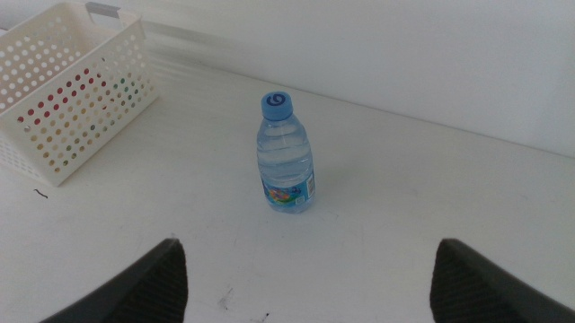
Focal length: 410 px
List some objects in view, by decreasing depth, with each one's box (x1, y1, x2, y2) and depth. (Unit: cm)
1. white plastic basket: [0, 3, 158, 186], 52.7 cm
2. blue plastic water bottle: [257, 92, 315, 213], 43.1 cm

